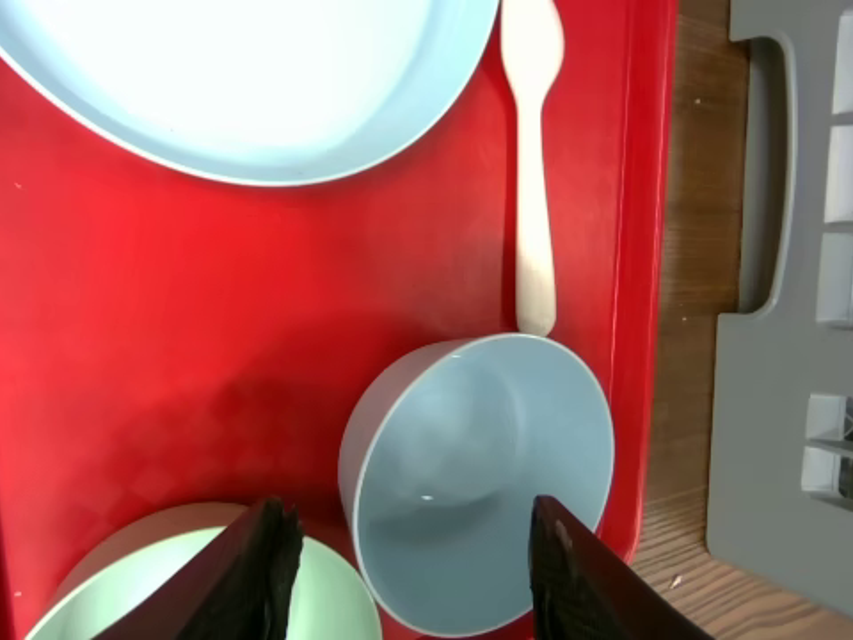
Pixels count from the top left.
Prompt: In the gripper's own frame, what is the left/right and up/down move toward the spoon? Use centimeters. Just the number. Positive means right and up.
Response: [5.1, 7.1]

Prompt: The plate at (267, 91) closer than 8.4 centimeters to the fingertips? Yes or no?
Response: No.

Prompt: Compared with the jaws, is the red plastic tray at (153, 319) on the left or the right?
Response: left

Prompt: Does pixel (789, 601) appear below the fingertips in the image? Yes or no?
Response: Yes.

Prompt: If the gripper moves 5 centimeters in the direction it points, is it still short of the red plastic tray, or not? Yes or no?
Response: Yes.

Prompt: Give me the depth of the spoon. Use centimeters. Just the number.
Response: 24.4

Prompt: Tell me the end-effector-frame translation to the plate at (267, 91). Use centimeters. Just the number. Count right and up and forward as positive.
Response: [-5.0, 5.6, 14.6]

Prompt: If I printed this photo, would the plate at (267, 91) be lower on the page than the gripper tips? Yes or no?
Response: No.

